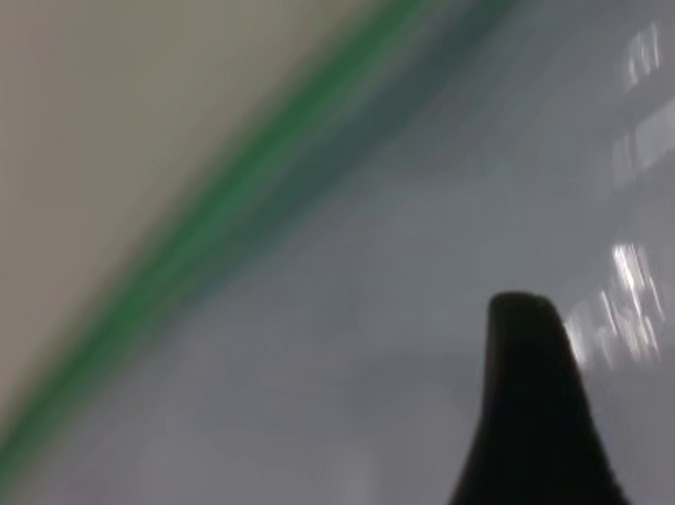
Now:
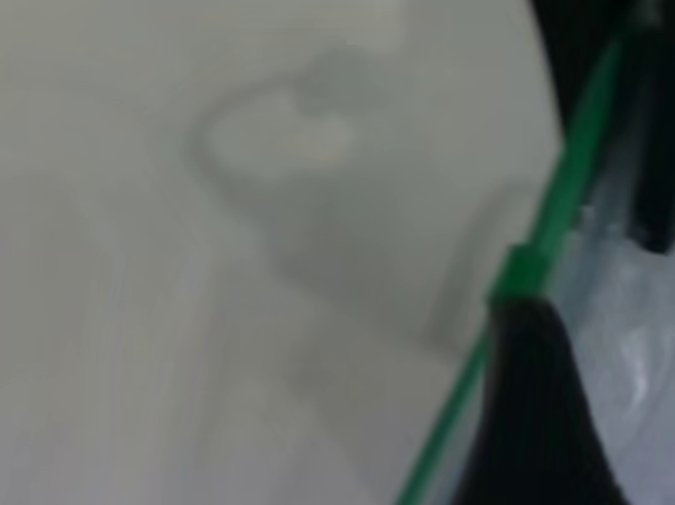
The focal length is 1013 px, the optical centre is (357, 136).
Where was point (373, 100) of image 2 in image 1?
out of view
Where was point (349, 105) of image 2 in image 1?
out of view
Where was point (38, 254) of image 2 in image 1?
out of view
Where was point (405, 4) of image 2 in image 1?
out of view
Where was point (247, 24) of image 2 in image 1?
out of view
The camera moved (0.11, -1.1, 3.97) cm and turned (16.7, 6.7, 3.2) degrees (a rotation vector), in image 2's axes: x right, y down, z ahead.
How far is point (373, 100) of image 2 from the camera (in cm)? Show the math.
In image 1: out of view, so can't triangulate
Depth by eye ≈ 31.9 cm
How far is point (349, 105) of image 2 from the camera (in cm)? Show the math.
In image 1: out of view, so can't triangulate
Depth by eye ≈ 31.8 cm
